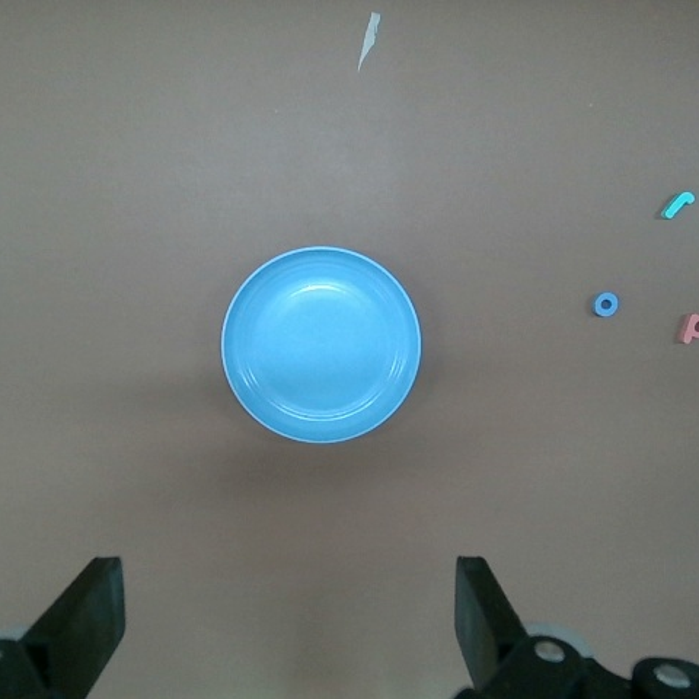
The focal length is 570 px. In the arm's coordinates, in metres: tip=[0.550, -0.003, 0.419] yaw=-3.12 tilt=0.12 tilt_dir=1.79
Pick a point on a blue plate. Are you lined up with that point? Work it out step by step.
Blue plate: pixel (322, 344)
Spot straight below the gripper: (305, 333)
Gap right in the picture ≈ 0.016 m
Gap up in the picture ≈ -0.011 m
Picture right, in the arm's axes = (cos(yaw), sin(yaw)) = (cos(-3.12), sin(-3.12)) = (-1.000, -0.022)
Picture up, in the arm's axes = (-sin(yaw), cos(yaw)) = (0.022, -1.000)
Move = gap right · picture right + gap up · picture up = 0.016 · (-1.000, -0.022) + (-0.011) · (0.022, -1.000) = (-0.016, 0.011) m
Goal = tip + move = (0.550, -0.003) + (-0.016, 0.011) = (0.534, 0.008) m
Distance to move = √((-0.016)² + 0.011²) = 0.019 m
Lined up (within 0.02 m)? 0.019 < 0.02, so yes
